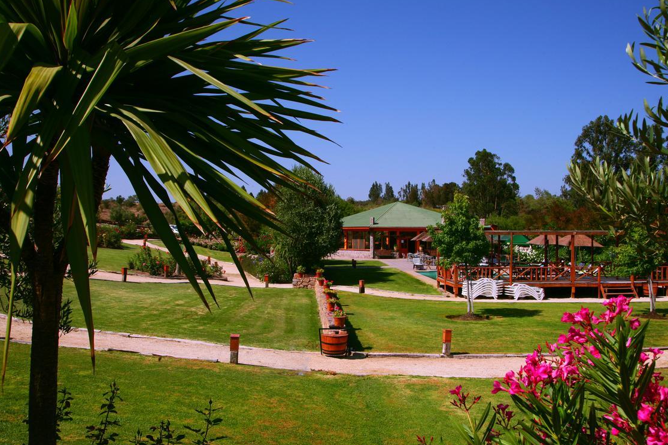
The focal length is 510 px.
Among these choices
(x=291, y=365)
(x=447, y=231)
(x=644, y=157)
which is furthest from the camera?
(x=447, y=231)

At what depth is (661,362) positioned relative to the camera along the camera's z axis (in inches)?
547

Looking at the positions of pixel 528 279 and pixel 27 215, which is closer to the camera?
pixel 27 215

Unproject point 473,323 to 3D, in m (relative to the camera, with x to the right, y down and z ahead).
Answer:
(5.50, 4.00, 20.23)

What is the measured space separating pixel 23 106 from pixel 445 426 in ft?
28.3

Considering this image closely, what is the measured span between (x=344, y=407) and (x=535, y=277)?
22139 millimetres

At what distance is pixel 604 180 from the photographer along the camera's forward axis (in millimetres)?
4535

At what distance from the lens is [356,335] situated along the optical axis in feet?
56.9

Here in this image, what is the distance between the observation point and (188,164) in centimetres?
260

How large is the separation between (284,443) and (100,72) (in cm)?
679

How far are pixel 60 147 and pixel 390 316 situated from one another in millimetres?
20377

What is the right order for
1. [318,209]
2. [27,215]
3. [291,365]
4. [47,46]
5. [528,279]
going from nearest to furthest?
1. [27,215]
2. [47,46]
3. [291,365]
4. [528,279]
5. [318,209]

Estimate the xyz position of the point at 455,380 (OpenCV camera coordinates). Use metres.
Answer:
(2.78, 3.63, 11.69)

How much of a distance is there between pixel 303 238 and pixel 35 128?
29.8m

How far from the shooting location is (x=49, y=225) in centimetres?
274

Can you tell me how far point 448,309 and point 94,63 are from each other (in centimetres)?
2280

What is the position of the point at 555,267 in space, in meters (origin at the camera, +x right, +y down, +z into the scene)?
(12.32, 2.52, 28.58)

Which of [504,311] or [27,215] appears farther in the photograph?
[504,311]

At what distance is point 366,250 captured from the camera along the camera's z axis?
174 ft

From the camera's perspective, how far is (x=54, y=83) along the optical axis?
2294mm

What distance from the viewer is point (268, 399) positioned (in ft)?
31.5

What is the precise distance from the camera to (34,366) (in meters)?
2.68
